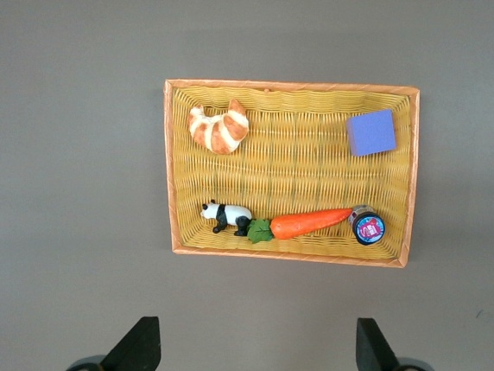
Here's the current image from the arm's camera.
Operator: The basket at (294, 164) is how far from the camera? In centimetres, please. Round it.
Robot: 59 centimetres
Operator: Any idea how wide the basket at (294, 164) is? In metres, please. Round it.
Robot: 0.28 metres
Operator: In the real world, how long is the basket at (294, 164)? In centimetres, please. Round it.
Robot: 40 centimetres
